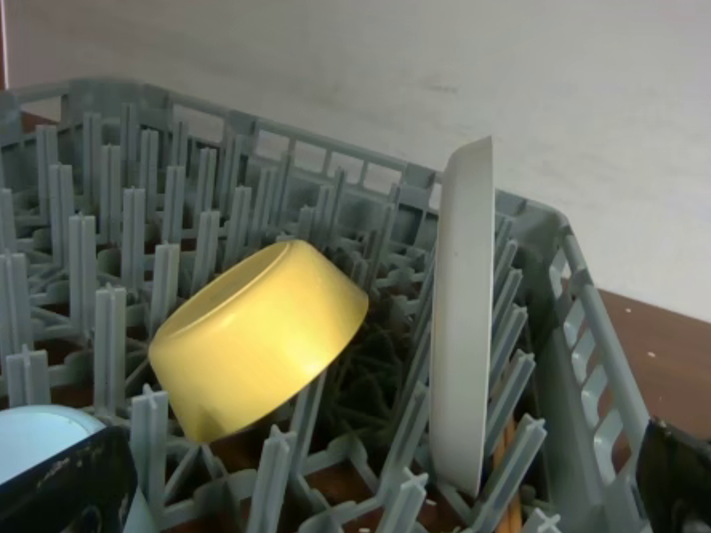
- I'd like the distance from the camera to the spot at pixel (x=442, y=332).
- 19.9 cm
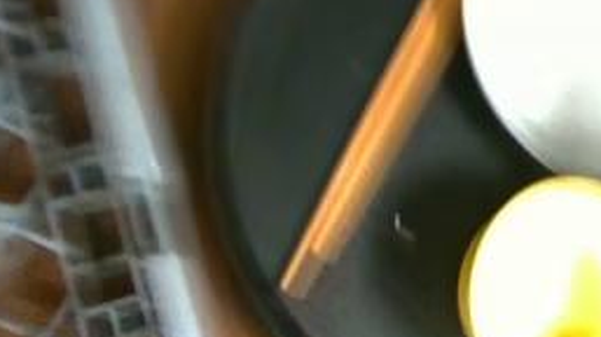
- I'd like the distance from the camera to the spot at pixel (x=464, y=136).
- 43.1 cm
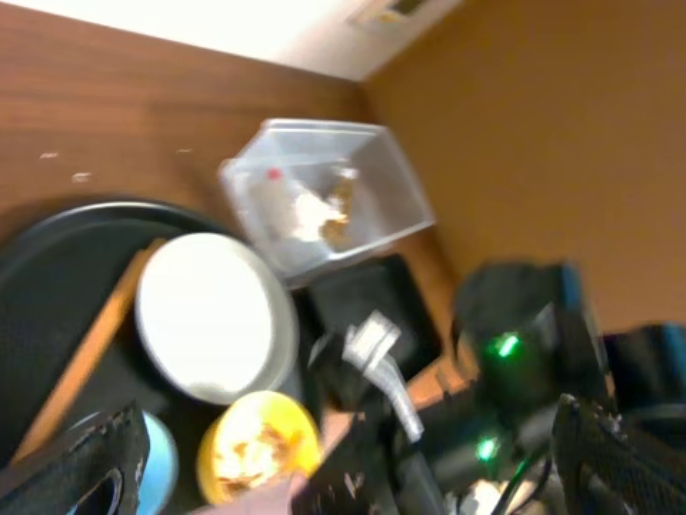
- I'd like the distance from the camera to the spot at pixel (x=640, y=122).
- 80.6 cm
